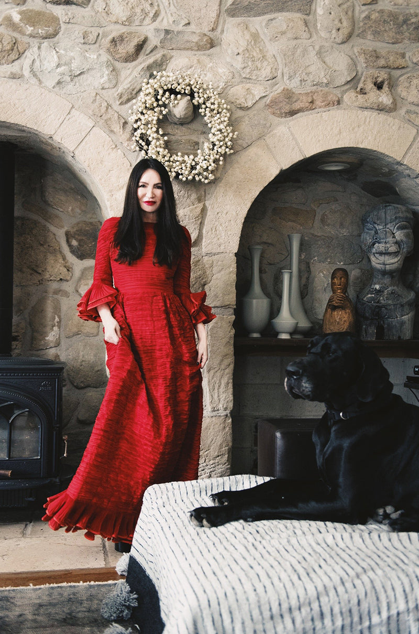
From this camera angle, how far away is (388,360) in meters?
3.23

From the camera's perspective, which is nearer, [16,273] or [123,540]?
[123,540]

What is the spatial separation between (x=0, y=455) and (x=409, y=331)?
2.06 metres

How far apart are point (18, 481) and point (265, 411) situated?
137 centimetres

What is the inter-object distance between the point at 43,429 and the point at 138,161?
1.17 metres

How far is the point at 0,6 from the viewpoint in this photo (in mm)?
2473

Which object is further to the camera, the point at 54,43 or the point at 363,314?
the point at 363,314

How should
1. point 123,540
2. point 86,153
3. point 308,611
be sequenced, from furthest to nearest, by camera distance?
point 86,153 → point 123,540 → point 308,611

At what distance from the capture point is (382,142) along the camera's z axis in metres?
2.75

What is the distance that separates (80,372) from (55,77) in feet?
4.59

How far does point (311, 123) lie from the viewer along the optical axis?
106 inches

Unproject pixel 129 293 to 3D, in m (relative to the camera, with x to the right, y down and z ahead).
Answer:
(-0.30, -0.09, 2.09)

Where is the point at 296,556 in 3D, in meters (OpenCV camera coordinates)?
(0.16, 0.45, 1.06)

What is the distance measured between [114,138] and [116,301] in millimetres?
896

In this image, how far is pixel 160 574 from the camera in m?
1.19

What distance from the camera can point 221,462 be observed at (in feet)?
8.61

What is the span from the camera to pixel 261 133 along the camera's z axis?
2678 mm

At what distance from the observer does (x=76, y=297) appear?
290cm

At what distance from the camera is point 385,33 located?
2.78 m

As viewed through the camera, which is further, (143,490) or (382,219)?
(382,219)

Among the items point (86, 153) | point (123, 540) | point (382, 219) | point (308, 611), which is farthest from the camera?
point (382, 219)

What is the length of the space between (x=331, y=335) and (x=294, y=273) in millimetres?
1622

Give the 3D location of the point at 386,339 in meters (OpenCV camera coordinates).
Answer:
(0.93, 0.12, 2.95)
